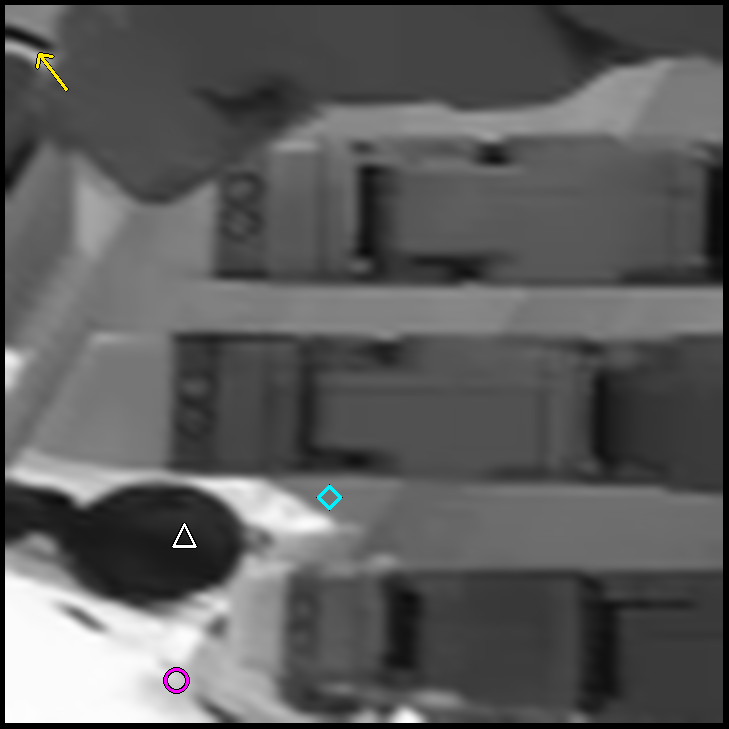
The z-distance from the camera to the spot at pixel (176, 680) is 28 inches.
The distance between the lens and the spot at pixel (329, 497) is 104 inches.
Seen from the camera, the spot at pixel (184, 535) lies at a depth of 34 inches.
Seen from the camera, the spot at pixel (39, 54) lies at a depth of 34 inches.
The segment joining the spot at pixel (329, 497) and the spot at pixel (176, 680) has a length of 76 inches.
